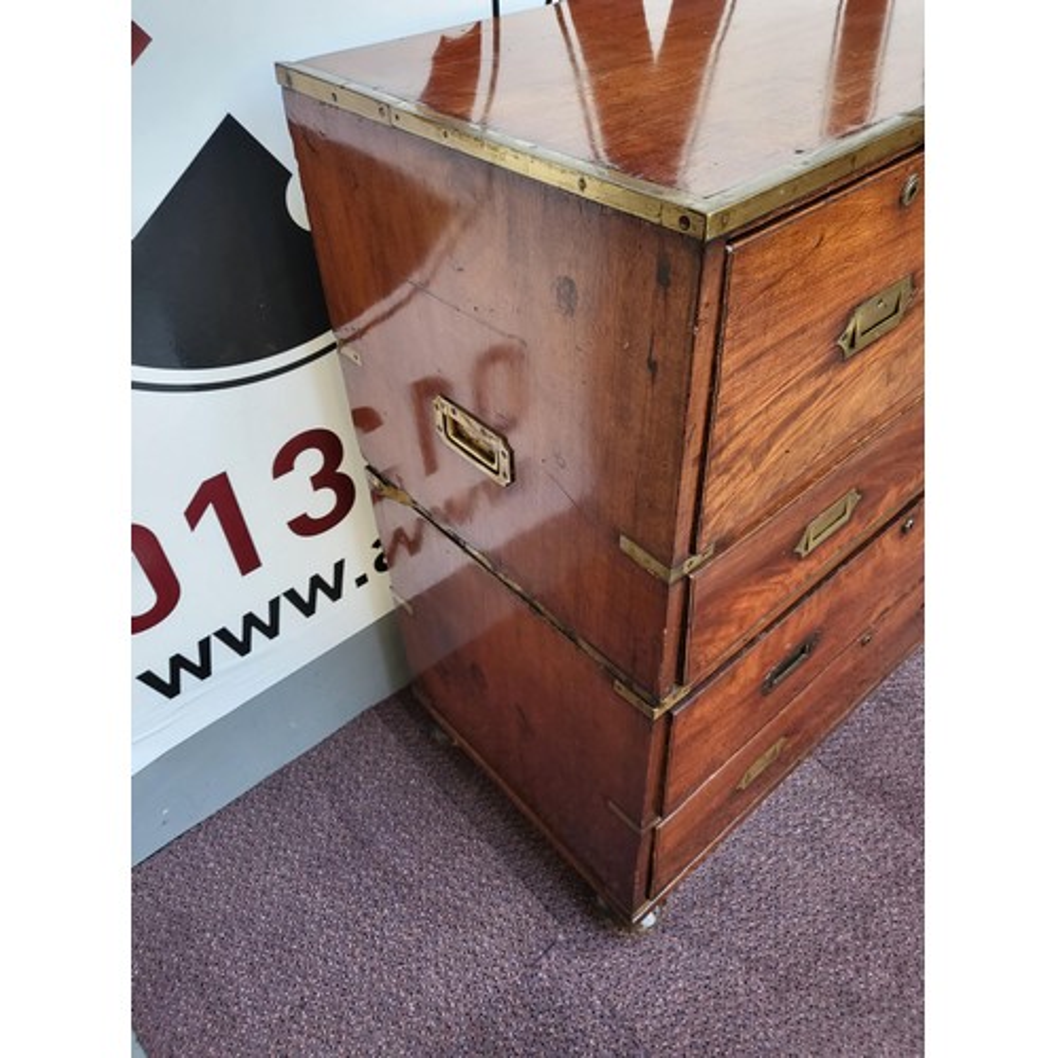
> distance from camera to the brass strapping on corner at 663,568? [metres]
1.22 metres.
> Which would measure longer end to end, the brass strapping on corner at 663,568 or the brass drawer pull at 475,441?
The brass drawer pull.
> Where along the depth axis is the drawer front at 813,345, counting from the camera? [metres]
1.18 metres.
> Let me know the depth of the brass drawer pull at 475,441. [metres]
1.37 metres.
> What is the Euclidean distance between the drawer front at 813,345 and the brass drawer pull at 475,441? [metres]
0.37 metres.
